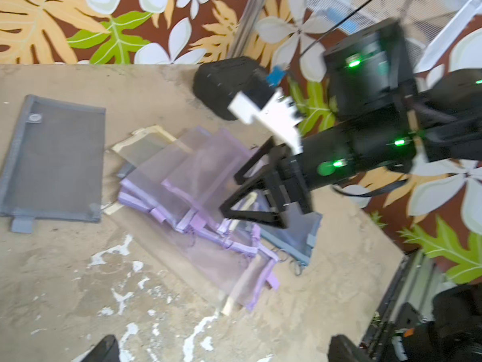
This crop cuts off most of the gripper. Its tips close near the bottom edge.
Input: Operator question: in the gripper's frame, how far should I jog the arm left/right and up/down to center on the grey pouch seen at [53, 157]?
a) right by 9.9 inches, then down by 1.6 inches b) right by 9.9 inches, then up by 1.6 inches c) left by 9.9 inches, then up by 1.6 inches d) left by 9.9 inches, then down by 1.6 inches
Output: d) left by 9.9 inches, then down by 1.6 inches
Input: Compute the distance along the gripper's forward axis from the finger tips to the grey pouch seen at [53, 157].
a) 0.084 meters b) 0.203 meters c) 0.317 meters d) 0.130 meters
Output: c) 0.317 meters
